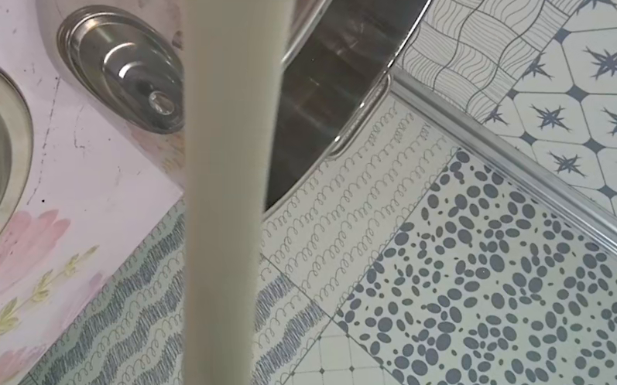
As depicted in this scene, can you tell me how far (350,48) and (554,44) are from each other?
285 millimetres

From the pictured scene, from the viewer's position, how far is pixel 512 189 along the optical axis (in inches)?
33.69

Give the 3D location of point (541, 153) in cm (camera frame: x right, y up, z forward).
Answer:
(32.2, 5.7, 81.3)

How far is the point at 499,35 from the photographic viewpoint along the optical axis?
2.191 ft

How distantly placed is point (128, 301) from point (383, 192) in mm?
423

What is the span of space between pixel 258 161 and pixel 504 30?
658 mm

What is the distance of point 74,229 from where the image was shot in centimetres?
52.5

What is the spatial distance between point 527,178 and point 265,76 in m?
0.846

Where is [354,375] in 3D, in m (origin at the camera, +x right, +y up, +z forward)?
(0.054, -0.231, 0.769)

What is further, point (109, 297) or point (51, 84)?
point (109, 297)

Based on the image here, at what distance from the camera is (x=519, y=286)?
814mm

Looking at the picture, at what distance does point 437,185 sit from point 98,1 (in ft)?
2.206

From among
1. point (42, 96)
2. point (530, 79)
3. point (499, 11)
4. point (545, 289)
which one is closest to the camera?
point (42, 96)

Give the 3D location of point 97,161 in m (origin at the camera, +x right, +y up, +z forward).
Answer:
(-0.206, 0.027, 0.479)

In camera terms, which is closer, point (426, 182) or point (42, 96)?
point (42, 96)

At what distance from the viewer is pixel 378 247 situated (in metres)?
0.821

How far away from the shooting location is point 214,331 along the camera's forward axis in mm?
71

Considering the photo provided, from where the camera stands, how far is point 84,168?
470 millimetres

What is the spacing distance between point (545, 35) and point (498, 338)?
0.387 m

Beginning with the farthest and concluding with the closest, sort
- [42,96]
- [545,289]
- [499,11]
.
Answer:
[545,289] > [499,11] > [42,96]

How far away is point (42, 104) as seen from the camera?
1.185 feet

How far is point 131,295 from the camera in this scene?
0.782 m

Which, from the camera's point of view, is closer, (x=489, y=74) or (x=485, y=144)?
(x=489, y=74)
